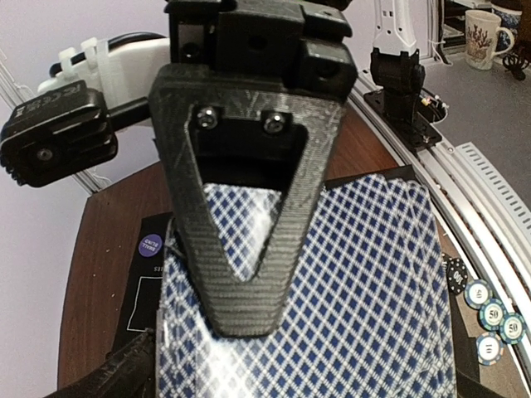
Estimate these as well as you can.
Query: How far to the left or right of where the gripper is pointing is the purple button near 150,246?
Result: Left: 22.2 centimeters.
Query: How much further along its pointing direction must the tool tip go to reach the level of the purple button near 150,246?
Result: 31.7 centimeters.
